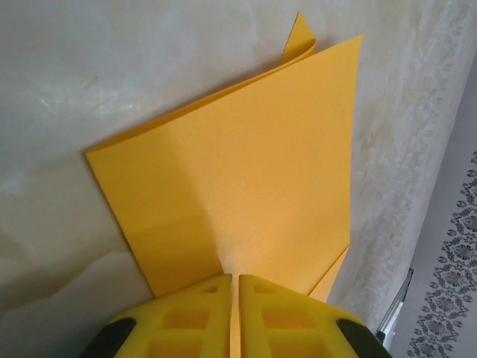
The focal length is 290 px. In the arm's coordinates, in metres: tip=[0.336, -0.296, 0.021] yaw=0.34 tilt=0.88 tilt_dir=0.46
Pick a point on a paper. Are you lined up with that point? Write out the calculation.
Paper: at (237, 175)
Going straight down, the gripper lands at: (229, 284)
Gap right in the picture ~ 0.003 m
Gap up in the picture ~ 0.037 m
Picture right, in the arm's axes = (cos(yaw), sin(yaw)) = (cos(0.34), sin(0.34)) = (0.943, 0.333)
Picture up, in the arm's axes = (-sin(yaw), cos(yaw)) = (-0.333, 0.943)
Move = gap right * picture right + gap up * picture up = 0.003 * (0.943, 0.333) + 0.037 * (-0.333, 0.943) = (-0.009, 0.036) m
New position = tip + move = (0.336, -0.296) + (-0.009, 0.036) = (0.327, -0.260) m
Length of the move = sqrt((-0.009)**2 + 0.036**2) = 0.037 m
Lined up (within 0.02 m)? 0.037 >= 0.02, so no
